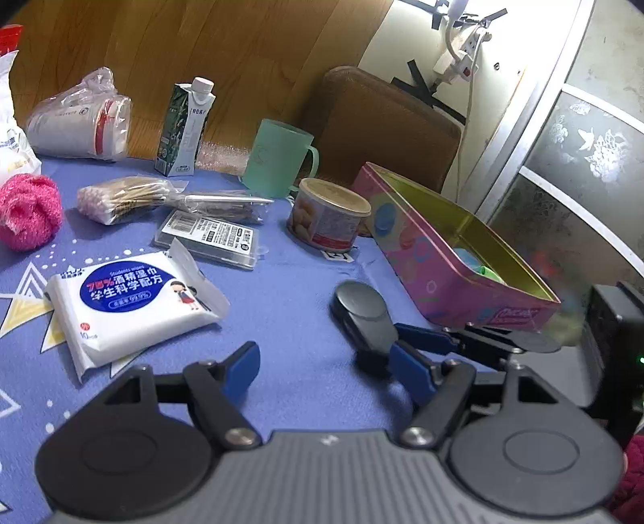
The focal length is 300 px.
**Is there a can in this image?**
Yes.

**which one is more distant the spot at pixel (x=525, y=236) or the cotton swabs at (x=125, y=197)**
spot at pixel (x=525, y=236)

**From this vantage point, how far off is the spot at pixel (x=112, y=87)? In centimetres, please.**
27.1

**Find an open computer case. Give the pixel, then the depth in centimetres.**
Not found.

**Give the pixel coordinates of the wipes pack.**
(x=133, y=302)

